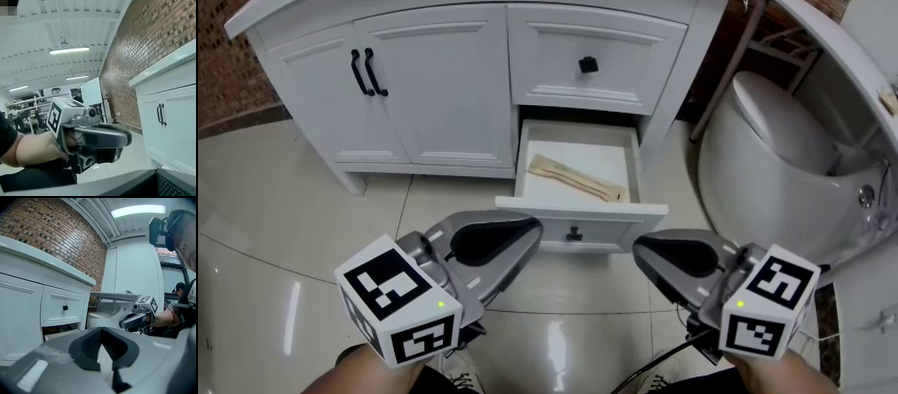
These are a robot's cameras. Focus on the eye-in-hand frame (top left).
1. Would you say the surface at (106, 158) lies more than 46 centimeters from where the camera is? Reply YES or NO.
NO
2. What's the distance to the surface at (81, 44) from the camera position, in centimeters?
412.3 centimeters
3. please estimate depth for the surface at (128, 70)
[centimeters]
240.7 centimeters
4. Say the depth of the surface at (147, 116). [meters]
0.806 meters
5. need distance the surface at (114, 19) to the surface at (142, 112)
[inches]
109.7 inches
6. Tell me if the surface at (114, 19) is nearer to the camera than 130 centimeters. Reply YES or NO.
NO
